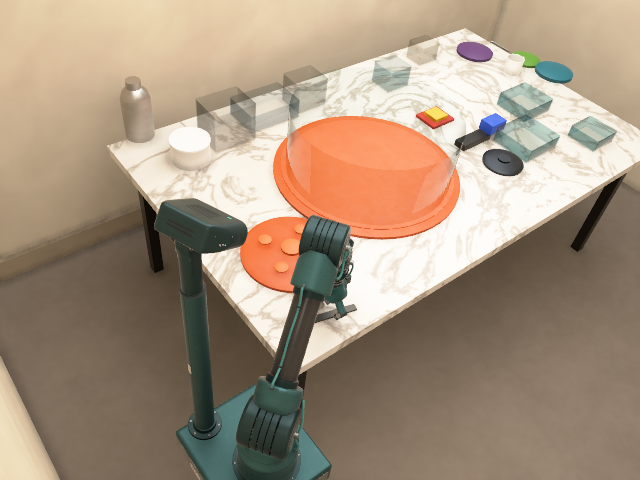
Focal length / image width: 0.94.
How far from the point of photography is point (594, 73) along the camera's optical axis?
12.245 feet

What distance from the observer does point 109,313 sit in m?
2.792

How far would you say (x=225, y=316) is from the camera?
9.324 feet

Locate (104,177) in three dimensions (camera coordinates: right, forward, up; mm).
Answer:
(-1033, 2887, 299)

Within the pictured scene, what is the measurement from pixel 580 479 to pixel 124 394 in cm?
190.3

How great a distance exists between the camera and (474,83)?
3.101 metres

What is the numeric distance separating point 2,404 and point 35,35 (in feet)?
6.320

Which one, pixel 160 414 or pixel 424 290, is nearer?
pixel 424 290

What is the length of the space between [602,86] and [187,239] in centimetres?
345.6

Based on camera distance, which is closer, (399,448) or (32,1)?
(32,1)

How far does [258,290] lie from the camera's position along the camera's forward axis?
2.023 metres

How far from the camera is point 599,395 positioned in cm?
273.1

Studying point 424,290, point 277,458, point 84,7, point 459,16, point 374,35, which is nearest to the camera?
point 277,458

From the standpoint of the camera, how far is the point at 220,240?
3.492 feet

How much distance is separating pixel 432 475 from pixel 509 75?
2.052m

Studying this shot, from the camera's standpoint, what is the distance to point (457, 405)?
2.627 meters

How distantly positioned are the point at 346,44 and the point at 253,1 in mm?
726

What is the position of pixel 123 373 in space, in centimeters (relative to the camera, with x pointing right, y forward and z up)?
(-84.3, 258.4, -57.3)

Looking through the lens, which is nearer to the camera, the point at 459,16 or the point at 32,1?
the point at 32,1

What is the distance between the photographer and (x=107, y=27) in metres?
2.432

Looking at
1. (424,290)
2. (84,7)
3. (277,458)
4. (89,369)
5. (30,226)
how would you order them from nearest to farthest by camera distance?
(277,458) → (424,290) → (84,7) → (89,369) → (30,226)

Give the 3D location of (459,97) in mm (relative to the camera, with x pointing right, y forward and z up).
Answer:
(693, 2992, 708)

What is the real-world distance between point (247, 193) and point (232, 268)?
1.288ft
